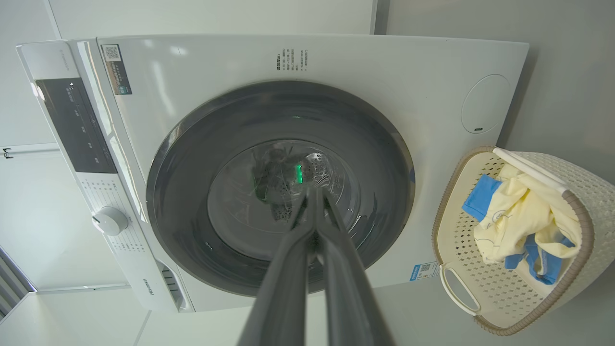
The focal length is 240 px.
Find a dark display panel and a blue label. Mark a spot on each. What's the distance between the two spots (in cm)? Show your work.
Dark display panel: at (78, 124), depth ≈ 31.9 cm
Blue label: at (425, 270), depth ≈ 57.8 cm
Gap in the image plane ≈ 68.4 cm
Depth gap = 57.8 - 31.9 = 25.9 cm
Straight-line distance = √(gap in the image plane² + depth gap²) = √(68.4² + 25.9²) = 73.1 cm
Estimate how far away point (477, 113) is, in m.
0.40
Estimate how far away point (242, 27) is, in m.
0.79
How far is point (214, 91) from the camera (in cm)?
31.9
